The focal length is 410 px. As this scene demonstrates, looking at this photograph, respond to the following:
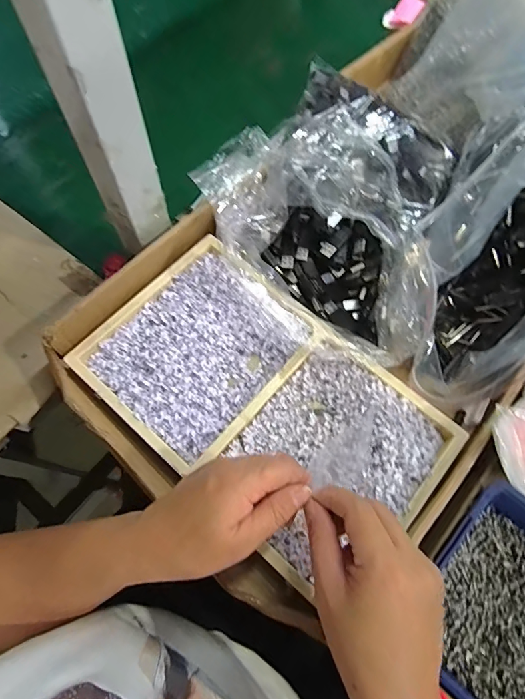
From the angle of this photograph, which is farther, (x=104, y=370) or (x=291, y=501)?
(x=104, y=370)

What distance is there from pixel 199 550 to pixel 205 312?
21.9 cm

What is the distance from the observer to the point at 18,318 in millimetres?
432

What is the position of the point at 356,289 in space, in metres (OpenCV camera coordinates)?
(0.100, -0.064, 0.431)

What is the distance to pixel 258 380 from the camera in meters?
0.39

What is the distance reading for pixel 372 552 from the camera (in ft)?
0.73

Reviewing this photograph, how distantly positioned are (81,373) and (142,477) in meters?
0.11

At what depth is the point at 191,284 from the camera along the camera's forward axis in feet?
1.36

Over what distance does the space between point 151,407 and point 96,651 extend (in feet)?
0.58

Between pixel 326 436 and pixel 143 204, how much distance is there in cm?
26.9

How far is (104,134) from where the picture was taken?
11.53 inches

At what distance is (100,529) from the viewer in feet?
0.89

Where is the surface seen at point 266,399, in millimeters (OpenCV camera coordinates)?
(3, 46, 374)

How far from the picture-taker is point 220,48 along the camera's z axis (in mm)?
627

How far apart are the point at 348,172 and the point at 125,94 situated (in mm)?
192

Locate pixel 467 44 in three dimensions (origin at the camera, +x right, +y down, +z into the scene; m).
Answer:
(0.220, -0.328, 0.435)

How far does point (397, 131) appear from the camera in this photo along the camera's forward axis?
438 mm

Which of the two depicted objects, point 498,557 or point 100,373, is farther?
point 100,373

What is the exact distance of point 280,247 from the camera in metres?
0.43

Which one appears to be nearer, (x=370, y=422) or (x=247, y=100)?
(x=370, y=422)

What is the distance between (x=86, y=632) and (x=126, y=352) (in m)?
0.22

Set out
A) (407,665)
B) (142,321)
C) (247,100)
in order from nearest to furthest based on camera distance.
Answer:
1. (407,665)
2. (142,321)
3. (247,100)

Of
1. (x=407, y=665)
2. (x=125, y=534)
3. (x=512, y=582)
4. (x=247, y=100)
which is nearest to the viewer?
(x=407, y=665)
